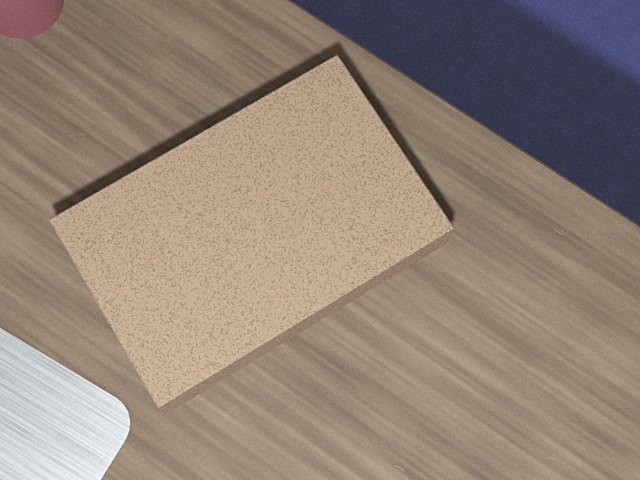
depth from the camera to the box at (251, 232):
57.7 centimetres
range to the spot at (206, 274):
57.1 centimetres
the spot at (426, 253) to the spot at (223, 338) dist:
11.7 centimetres
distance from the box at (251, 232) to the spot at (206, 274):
3.1 centimetres
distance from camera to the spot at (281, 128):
59.1 centimetres
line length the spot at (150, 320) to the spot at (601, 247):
24.1 centimetres
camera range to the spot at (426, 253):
59.8 centimetres
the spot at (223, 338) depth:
56.3 centimetres
